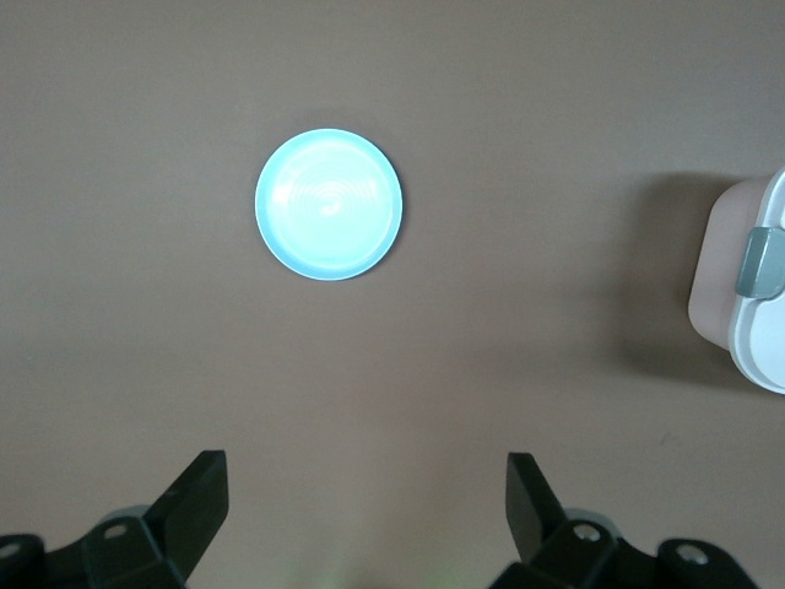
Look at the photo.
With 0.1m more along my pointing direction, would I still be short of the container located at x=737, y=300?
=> Yep
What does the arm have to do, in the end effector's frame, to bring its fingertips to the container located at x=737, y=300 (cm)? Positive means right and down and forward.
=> [33.4, -3.7, 28.7]
